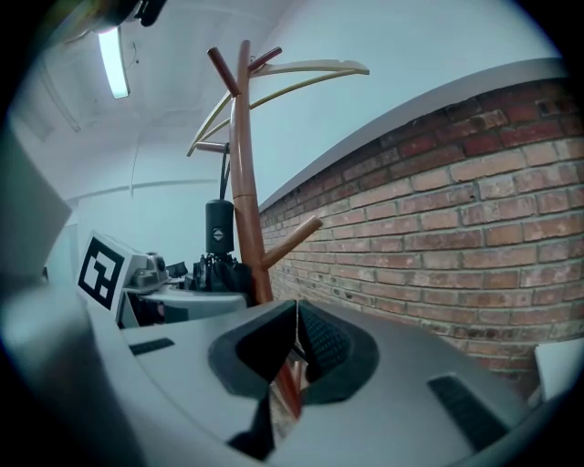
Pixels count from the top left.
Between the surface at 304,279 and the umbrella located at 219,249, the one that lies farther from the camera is the surface at 304,279.
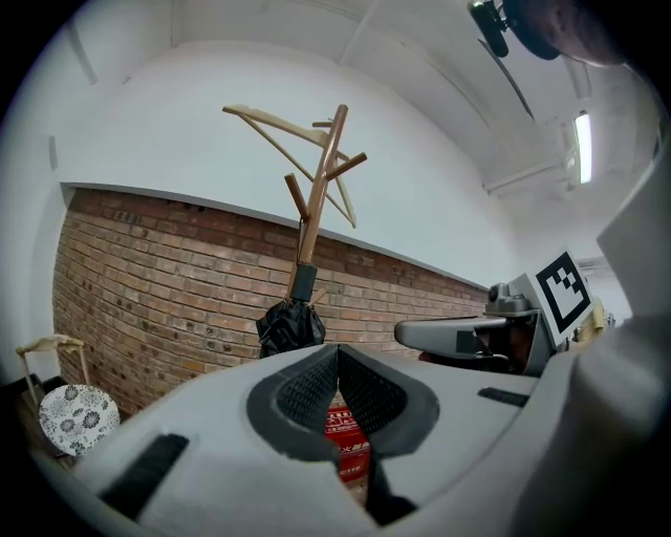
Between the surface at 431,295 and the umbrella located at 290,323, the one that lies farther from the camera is the surface at 431,295.
